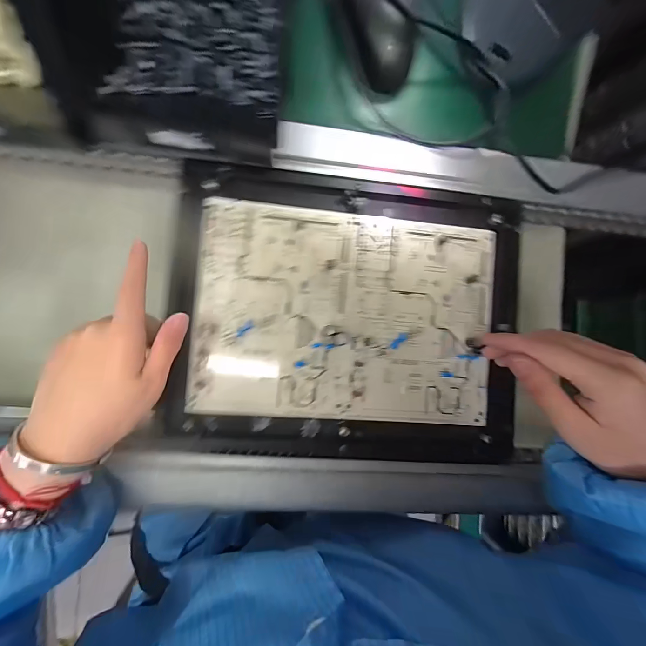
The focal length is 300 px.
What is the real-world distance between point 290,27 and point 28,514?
411 mm

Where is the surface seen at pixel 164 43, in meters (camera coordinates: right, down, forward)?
(-0.136, -0.240, 0.260)

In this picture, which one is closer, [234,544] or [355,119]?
[355,119]

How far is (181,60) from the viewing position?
26.3cm

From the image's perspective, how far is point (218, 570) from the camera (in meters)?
0.250

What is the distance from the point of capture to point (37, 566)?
0.579 ft

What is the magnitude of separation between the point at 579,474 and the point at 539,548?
0.084 metres

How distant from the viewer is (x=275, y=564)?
0.792ft

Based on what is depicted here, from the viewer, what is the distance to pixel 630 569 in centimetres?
22.1

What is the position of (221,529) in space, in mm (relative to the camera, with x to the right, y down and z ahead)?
(-124, 253, 370)

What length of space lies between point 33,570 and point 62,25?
33.7cm

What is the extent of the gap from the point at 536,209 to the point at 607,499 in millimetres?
276

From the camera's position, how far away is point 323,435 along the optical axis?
28.7cm

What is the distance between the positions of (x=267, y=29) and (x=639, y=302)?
730mm

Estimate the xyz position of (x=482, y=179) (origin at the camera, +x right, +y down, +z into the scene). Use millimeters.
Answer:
(163, -147, 309)

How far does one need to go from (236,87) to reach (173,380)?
262 millimetres

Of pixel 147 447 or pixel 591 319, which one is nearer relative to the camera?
pixel 147 447

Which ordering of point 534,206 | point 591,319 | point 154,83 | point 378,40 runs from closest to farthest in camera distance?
point 154,83 → point 378,40 → point 534,206 → point 591,319

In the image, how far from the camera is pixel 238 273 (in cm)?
28.3

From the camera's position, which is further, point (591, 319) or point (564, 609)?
point (591, 319)

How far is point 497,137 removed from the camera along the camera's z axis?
0.296 meters

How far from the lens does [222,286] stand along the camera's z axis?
0.924 feet

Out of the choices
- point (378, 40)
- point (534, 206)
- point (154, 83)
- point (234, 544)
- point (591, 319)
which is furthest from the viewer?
point (591, 319)
